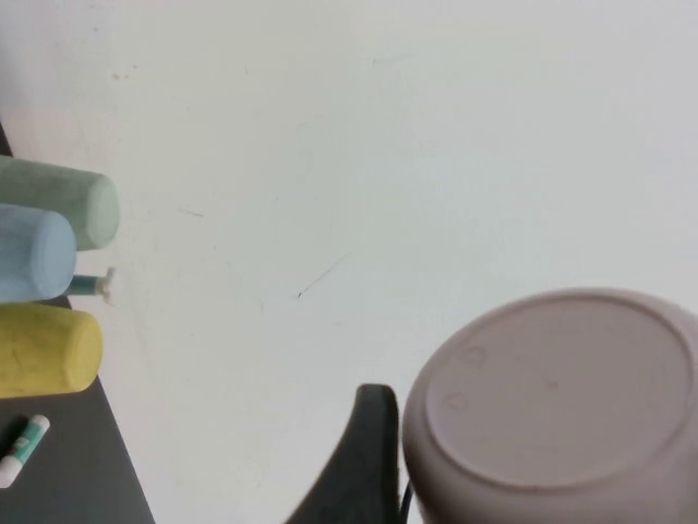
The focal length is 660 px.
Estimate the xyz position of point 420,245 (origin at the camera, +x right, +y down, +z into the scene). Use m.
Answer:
(0.070, -0.024, 0.671)

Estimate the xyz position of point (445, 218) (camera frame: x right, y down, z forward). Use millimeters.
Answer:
(92, -49, 650)

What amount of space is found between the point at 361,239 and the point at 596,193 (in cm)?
22.7

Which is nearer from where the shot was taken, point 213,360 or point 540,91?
point 540,91

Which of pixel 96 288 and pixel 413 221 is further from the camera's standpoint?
pixel 413 221

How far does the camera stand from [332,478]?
82 mm

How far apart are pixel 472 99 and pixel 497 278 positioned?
0.196m

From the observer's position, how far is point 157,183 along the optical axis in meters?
0.664

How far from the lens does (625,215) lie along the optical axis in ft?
2.066

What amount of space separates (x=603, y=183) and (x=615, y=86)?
3.59 inches

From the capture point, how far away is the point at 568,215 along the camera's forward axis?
2.083ft

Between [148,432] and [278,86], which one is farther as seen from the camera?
[148,432]

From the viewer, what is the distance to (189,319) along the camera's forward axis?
765 mm

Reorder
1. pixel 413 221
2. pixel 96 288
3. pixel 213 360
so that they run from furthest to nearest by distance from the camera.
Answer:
pixel 213 360 → pixel 413 221 → pixel 96 288

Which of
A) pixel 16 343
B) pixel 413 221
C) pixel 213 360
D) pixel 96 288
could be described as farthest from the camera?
pixel 213 360

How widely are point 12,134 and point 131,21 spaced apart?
0.600 feet

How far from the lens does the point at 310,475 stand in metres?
0.918

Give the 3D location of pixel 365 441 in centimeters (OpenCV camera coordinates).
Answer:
(0.2, 2.4, 9.0)

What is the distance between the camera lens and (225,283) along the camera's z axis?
0.729 metres

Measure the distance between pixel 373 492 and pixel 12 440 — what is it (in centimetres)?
70.0

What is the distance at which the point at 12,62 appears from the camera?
60.7 centimetres

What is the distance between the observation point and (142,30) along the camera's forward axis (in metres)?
0.573

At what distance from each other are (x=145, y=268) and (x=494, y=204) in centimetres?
37.8
